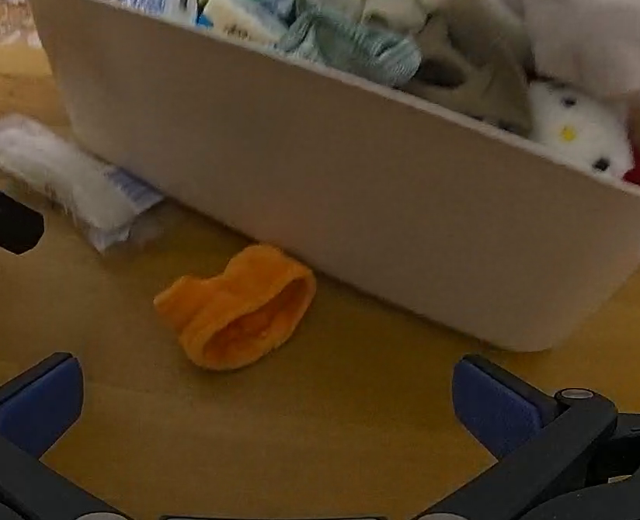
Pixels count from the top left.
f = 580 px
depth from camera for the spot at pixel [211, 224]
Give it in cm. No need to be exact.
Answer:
Close to 26 centimeters.
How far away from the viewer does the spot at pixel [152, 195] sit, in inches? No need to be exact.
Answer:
It's roughly 10 inches from the lens.
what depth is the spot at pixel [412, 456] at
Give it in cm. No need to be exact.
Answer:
It's about 21 centimeters away.
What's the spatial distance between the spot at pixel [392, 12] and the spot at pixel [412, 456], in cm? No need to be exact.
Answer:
I get 17 centimeters.
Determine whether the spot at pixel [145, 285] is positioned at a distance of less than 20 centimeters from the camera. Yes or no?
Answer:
No
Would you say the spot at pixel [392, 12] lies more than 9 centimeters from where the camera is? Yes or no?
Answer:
Yes
